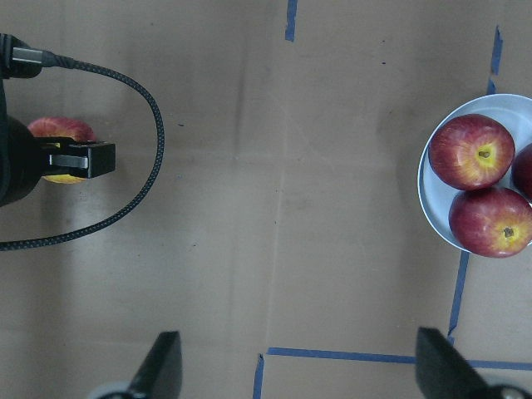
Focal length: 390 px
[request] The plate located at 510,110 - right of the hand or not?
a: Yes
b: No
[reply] a
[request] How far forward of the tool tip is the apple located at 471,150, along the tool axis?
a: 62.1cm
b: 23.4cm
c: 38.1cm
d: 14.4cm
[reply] b
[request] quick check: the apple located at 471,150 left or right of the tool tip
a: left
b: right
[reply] b
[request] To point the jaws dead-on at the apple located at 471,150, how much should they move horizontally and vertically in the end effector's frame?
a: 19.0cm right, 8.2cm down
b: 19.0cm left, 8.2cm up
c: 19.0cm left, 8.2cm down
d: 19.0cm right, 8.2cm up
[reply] d
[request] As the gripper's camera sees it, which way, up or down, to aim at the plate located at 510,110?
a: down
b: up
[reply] b
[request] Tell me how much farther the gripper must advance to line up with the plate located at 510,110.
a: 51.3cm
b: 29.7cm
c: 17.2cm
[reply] b
